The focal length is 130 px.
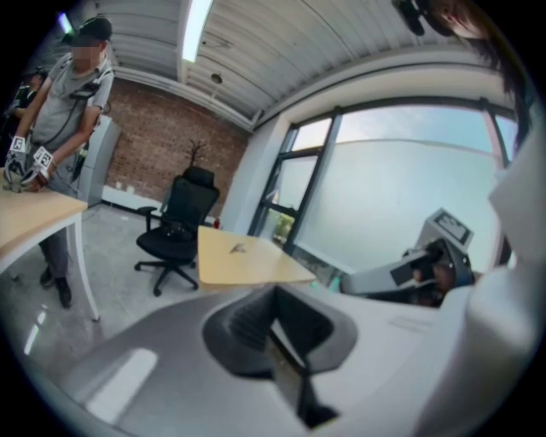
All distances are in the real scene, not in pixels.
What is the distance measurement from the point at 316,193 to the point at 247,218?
46.20 inches

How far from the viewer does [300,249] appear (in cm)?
140.6

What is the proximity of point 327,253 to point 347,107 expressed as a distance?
6.065 ft

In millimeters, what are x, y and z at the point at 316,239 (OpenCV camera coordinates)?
(430, 210, 1286)

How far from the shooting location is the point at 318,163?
134.2 cm

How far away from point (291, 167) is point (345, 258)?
1.52 metres

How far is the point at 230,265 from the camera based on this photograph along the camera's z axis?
52.6 cm

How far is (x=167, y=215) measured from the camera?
3.548 feet

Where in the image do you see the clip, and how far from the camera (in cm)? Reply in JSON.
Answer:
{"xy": [237, 248], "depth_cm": 72.3}

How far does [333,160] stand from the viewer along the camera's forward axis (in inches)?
52.65

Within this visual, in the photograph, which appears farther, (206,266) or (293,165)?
(293,165)

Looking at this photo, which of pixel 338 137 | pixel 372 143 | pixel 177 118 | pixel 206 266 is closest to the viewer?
pixel 206 266

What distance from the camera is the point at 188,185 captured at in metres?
1.19

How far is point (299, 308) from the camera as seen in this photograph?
3.17 inches

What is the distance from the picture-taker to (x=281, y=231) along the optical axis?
184.8cm

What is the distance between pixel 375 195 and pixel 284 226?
47.02 inches

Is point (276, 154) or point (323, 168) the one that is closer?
point (323, 168)

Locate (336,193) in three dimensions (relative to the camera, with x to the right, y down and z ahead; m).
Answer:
(0.633, -0.263, 1.226)
